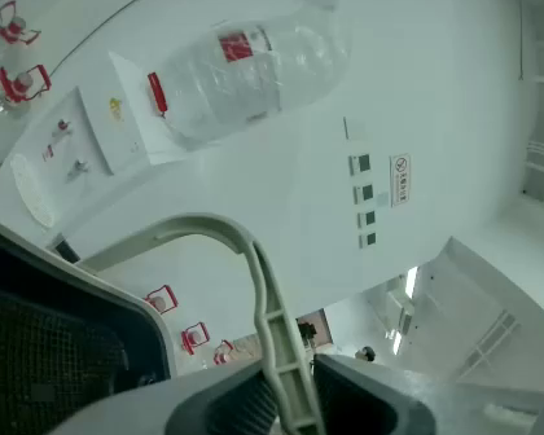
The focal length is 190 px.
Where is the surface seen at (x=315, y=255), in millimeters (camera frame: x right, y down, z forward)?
(206, 179, 900)

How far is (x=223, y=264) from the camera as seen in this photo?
33.61 inches

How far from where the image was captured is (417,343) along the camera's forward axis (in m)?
3.001

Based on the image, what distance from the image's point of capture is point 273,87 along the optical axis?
0.427 meters

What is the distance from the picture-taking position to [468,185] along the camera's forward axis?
0.855 meters

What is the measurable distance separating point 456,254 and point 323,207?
1054 mm

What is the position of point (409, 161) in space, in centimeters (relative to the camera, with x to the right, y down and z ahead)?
(61.1, -28.3, 77.2)

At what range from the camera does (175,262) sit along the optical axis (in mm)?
816

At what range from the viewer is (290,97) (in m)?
0.467

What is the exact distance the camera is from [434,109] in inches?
27.03

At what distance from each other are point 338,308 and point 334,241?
144.74 inches

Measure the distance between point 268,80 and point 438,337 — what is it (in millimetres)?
4550

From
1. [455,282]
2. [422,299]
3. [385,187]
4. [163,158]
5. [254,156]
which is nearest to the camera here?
[163,158]

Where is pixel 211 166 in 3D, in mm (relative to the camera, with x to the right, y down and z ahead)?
(-213, -185, 699)

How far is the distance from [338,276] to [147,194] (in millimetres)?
964

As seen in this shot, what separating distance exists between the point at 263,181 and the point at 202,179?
22.1 centimetres

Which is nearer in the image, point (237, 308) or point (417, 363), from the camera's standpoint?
point (237, 308)

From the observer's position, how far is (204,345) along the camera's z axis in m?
0.838

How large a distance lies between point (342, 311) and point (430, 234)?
3.516 metres

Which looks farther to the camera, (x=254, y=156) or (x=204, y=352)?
(x=204, y=352)

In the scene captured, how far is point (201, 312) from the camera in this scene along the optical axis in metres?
0.941

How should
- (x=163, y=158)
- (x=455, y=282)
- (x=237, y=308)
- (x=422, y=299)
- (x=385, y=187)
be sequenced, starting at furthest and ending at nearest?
(x=422, y=299), (x=455, y=282), (x=237, y=308), (x=385, y=187), (x=163, y=158)

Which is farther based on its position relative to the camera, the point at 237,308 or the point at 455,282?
the point at 455,282
